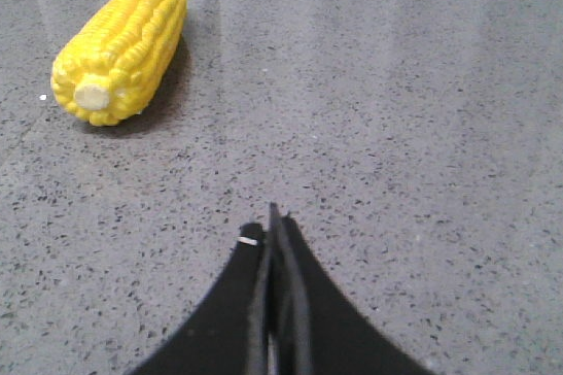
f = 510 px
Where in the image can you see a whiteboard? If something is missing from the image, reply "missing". missing
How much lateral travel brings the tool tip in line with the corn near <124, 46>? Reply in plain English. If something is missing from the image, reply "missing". Relative to the jaws, the side-to-side position of the corn near <124, 46> is 71 millimeters to the left.
